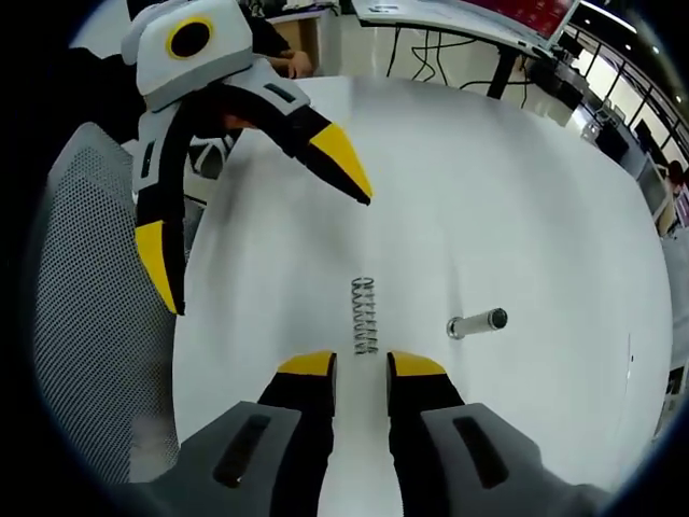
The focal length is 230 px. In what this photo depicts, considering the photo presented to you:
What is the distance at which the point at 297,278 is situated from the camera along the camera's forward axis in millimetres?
165

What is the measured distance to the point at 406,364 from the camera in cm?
8.8

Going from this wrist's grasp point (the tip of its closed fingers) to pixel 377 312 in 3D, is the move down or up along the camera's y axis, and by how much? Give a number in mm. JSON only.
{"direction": "up", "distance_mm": 20}

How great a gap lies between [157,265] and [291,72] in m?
0.837

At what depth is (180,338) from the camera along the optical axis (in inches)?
5.63

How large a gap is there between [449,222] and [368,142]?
0.120m

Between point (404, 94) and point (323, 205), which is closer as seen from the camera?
point (323, 205)

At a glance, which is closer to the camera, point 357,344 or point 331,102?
point 357,344

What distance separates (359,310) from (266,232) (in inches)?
3.92

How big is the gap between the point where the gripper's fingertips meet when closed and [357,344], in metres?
0.021

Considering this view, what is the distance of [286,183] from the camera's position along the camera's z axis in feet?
0.662

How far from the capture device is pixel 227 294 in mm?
160

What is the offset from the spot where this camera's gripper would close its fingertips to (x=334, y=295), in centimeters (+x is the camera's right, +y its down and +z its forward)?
(-1.8, -3.2, 3.5)

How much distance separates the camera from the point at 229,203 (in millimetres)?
195

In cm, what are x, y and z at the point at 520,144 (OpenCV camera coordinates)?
(24.5, -16.0, 24.1)

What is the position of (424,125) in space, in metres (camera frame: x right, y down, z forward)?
(0.087, -0.158, 0.240)

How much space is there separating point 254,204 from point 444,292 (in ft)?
0.587

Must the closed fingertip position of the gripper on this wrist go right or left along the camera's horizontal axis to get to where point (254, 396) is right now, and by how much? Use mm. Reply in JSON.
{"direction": "left", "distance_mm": 75}

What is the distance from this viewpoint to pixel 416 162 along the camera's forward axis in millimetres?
213

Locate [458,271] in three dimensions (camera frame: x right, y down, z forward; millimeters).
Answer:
(82, 14, 167)

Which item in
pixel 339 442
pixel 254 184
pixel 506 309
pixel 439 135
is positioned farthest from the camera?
pixel 439 135

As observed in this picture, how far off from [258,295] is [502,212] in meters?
0.233

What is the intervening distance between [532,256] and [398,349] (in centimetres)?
15.7

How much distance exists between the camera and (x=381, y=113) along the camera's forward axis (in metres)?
0.249

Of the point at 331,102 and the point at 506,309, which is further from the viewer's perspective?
the point at 331,102

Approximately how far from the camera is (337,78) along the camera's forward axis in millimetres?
298

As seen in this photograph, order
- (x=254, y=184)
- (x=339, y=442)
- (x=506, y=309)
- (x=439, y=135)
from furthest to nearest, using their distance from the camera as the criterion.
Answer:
(x=439, y=135)
(x=254, y=184)
(x=506, y=309)
(x=339, y=442)
